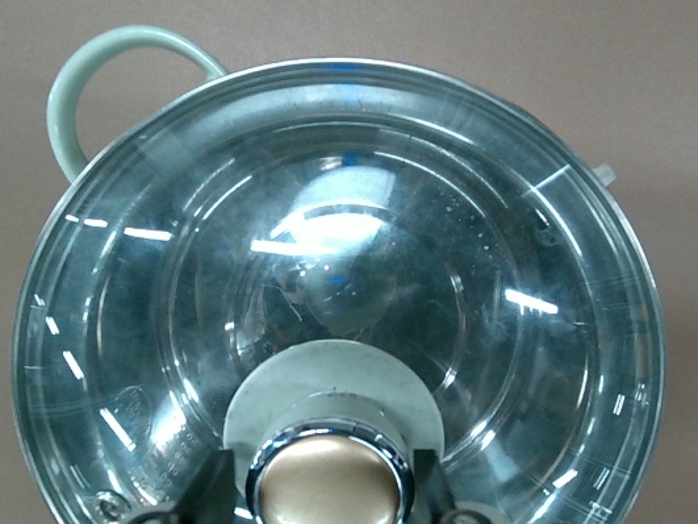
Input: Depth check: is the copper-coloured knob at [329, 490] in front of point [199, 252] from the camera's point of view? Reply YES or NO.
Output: YES.
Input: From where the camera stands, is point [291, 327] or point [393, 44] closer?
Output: point [291, 327]
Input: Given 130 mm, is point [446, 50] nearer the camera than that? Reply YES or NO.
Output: NO.
